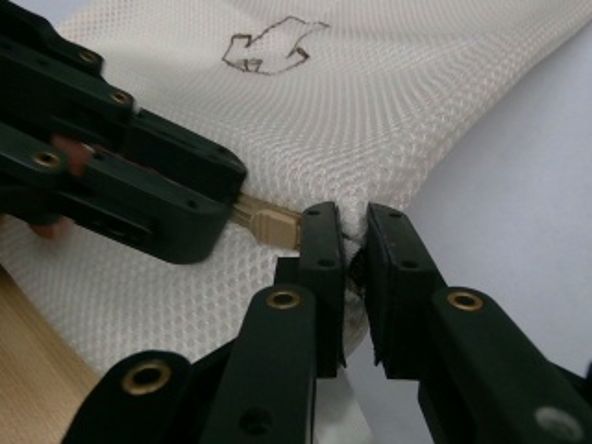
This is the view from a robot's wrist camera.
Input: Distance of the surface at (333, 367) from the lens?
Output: 3.0 inches
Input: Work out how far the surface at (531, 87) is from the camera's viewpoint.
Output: 7.9 inches
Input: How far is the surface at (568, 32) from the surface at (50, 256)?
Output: 10.6 inches
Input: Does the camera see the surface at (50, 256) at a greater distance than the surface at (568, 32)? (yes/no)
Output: No
